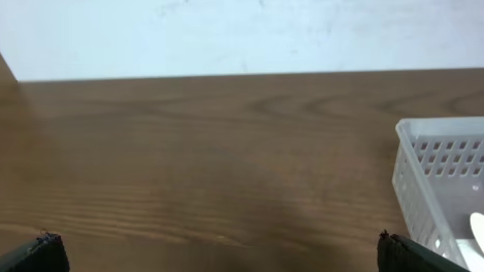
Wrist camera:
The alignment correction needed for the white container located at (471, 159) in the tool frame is 29.2 cm to the right and 12.1 cm down.
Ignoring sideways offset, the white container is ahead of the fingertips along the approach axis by 26.1 cm.
